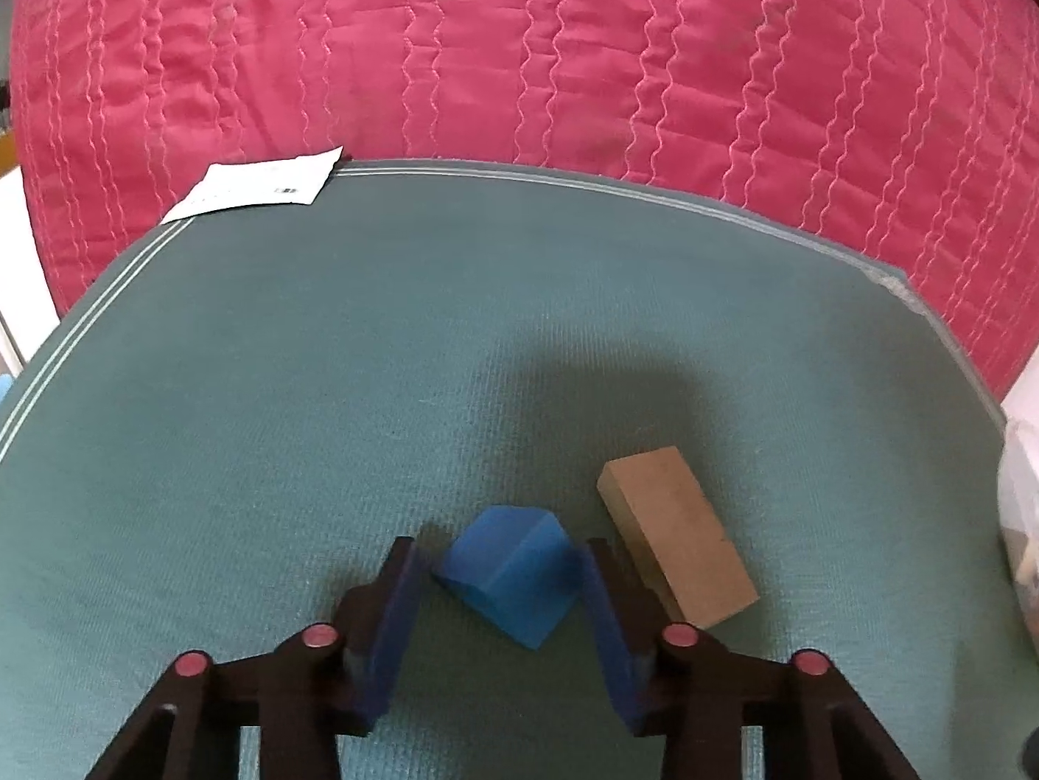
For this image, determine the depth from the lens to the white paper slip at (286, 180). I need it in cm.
30.1
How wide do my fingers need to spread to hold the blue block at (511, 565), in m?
0.036
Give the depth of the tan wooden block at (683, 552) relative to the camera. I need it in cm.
12.1
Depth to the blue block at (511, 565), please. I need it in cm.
11.0
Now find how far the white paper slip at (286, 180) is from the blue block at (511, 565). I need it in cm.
35.5
